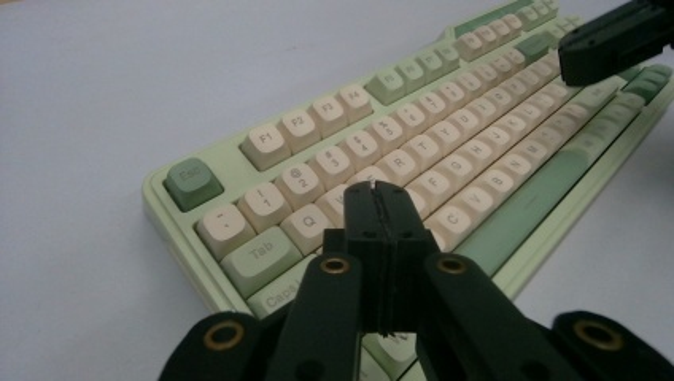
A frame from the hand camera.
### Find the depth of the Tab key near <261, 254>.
Approximately 0.13 m

